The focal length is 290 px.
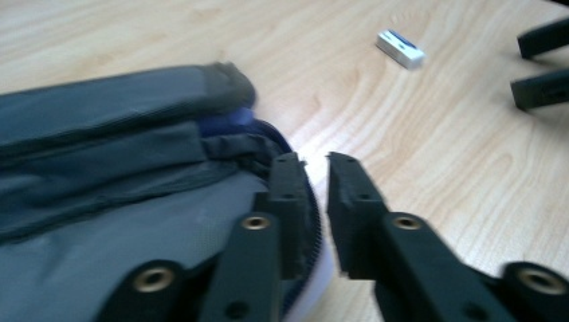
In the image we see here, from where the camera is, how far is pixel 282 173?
92 millimetres

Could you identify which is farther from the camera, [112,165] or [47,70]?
[47,70]

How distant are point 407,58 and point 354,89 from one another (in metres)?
0.06

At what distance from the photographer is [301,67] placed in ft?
0.81

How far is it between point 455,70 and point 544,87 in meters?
0.07

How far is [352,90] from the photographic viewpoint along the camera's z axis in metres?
0.23

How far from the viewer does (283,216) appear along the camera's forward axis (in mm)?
78

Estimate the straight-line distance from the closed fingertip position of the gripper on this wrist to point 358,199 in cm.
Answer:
3.9

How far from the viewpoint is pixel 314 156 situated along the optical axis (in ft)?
0.62

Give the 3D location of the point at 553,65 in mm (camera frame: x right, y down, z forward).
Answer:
(242, -87, 260)

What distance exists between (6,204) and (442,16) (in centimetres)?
38.4

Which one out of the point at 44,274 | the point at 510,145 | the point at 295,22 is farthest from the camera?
the point at 295,22

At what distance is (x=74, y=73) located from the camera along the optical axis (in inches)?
9.16

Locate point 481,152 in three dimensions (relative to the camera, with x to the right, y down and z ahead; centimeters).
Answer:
(13.3, -0.6, 19.6)

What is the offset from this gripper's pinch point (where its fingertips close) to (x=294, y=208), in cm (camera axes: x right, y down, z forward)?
(-0.7, 0.5, -3.6)

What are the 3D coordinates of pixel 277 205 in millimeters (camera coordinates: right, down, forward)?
(-2, 12, 77)

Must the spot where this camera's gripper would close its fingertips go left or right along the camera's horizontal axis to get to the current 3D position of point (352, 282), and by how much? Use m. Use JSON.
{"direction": "right", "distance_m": 0.023}

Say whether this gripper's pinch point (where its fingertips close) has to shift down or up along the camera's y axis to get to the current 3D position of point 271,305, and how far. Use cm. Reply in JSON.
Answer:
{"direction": "down", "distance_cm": 1.6}

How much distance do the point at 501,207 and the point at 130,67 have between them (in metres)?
0.28

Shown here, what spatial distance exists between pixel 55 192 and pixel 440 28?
1.128 feet

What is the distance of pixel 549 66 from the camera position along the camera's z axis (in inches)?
10.21

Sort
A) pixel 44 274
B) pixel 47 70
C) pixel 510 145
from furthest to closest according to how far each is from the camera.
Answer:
pixel 47 70 → pixel 510 145 → pixel 44 274

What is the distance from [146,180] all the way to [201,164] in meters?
0.03

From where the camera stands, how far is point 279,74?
9.45 inches

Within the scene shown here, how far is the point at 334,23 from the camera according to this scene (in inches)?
11.49

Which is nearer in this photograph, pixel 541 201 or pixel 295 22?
pixel 541 201
